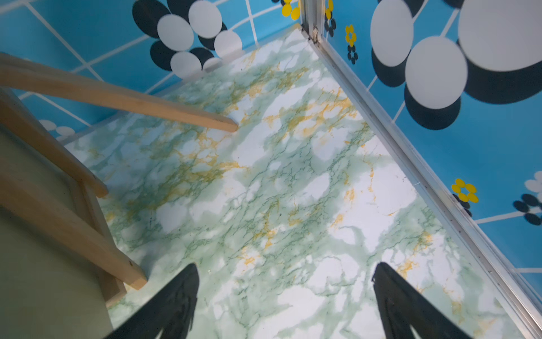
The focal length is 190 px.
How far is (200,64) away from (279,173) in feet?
0.912

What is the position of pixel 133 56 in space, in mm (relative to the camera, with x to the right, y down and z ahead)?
(-255, -175, 325)

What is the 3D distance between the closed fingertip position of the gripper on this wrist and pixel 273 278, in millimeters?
147

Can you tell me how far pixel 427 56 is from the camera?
222 mm

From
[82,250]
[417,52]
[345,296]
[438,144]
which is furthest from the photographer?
[438,144]

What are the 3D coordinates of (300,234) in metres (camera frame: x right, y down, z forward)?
(0.024, 0.080, 0.236)

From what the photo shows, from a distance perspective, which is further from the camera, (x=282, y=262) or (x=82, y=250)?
(x=282, y=262)

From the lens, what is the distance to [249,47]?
0.377 meters

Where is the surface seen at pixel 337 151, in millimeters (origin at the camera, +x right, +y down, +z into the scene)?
(79, -19, 268)

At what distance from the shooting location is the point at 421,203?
0.753ft

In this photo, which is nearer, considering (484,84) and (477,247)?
(484,84)

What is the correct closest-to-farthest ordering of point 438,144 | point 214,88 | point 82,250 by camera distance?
1. point 82,250
2. point 438,144
3. point 214,88

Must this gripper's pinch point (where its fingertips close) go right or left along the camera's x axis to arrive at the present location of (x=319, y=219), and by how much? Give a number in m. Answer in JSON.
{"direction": "right", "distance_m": 0.047}

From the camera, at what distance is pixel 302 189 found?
0.839 feet

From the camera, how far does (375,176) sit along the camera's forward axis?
24.8cm

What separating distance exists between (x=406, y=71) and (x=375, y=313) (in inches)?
11.00

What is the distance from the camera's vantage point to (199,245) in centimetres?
24.7

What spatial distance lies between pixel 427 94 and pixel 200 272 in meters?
0.355

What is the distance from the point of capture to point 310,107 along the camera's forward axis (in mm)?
300

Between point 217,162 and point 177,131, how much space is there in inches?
3.92

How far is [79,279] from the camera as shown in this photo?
17.3 cm

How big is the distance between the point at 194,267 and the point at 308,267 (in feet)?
0.521

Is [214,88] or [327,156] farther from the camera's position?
[214,88]

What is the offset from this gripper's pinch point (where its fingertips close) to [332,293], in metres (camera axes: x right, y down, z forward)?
(0.055, 0.081, 0.114)

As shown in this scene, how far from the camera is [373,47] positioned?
0.972 feet

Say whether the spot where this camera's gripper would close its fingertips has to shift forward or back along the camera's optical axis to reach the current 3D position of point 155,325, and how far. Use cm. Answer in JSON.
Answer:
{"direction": "back", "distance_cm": 2.6}

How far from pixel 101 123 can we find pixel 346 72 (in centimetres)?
47.4
